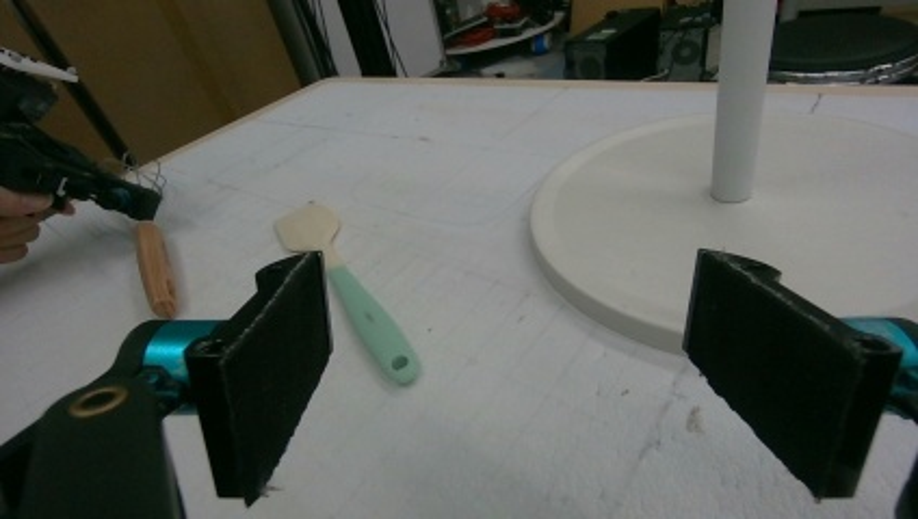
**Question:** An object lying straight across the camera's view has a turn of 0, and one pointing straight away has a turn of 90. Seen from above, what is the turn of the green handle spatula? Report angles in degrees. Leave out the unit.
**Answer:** 57

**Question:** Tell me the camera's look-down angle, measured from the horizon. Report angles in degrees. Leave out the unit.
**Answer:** 36

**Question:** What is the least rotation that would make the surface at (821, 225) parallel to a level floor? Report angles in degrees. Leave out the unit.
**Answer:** 0

